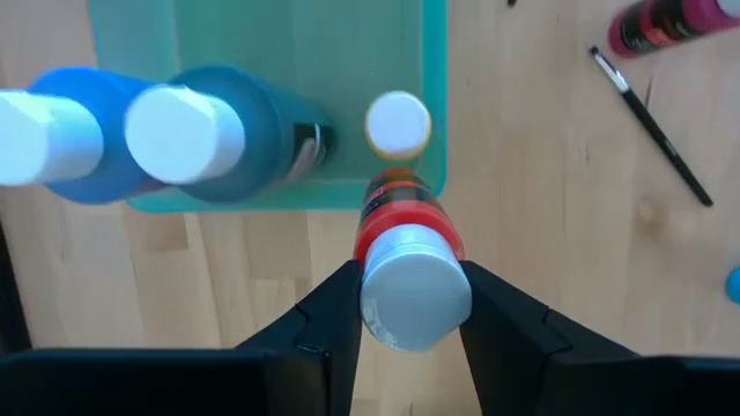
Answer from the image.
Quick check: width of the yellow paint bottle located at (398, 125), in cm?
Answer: About 2.8 centimetres across.
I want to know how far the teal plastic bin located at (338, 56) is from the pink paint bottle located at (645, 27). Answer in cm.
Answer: Around 18.3 centimetres, point to point.
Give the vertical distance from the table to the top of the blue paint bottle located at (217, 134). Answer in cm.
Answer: Its top is 16.3 centimetres up.
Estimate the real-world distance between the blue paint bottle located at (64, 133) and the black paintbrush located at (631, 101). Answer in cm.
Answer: The distance is about 30.4 centimetres.
